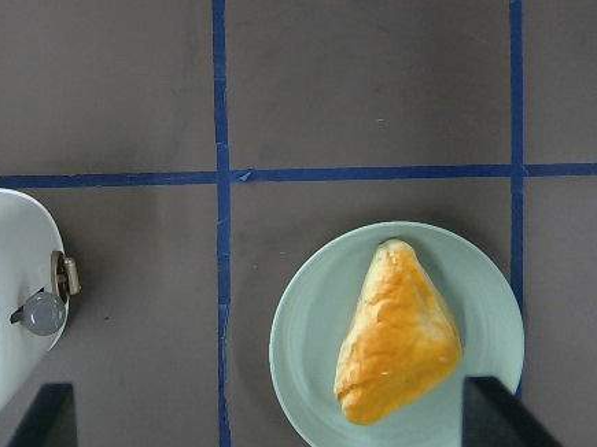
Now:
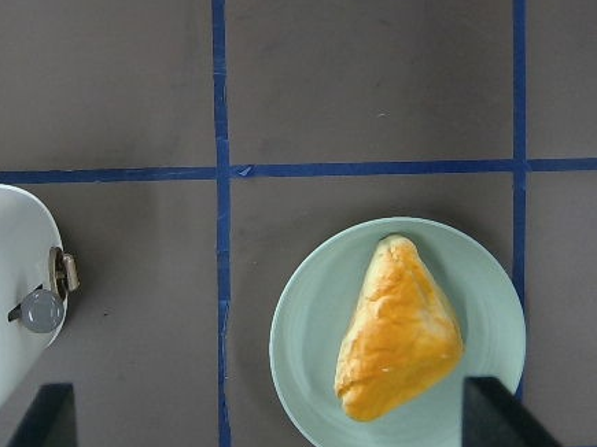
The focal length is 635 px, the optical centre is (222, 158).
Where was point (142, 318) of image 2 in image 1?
[142, 322]
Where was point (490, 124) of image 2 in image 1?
[488, 129]
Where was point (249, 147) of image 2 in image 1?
[249, 152]
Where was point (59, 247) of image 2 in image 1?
[61, 251]
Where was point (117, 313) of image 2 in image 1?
[118, 316]
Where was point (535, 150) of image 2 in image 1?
[533, 155]
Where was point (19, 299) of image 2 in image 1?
[22, 302]
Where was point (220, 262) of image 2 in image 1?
[220, 266]
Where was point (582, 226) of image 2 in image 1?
[580, 231]
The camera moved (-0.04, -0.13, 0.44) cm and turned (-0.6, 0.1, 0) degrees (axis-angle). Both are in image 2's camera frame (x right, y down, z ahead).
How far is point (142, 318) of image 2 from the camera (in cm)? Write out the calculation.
In image 1: (142, 322)
Lens distortion: small
Corrected for the turn = (142, 322) rotated by (0.6, -0.1, 0) degrees = (141, 315)
Shift in y = 315 - 318 = -3 px, too small to triangulate
Depth by eye ≈ 49.9 cm
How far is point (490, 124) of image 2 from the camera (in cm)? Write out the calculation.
In image 1: (488, 129)
Lens distortion: small
Corrected for the turn = (488, 129) rotated by (0.6, -0.1, 0) degrees = (487, 122)
Shift in x = 487 - 490 = -3 px, too small to triangulate
Depth by eye ≈ 50.3 cm
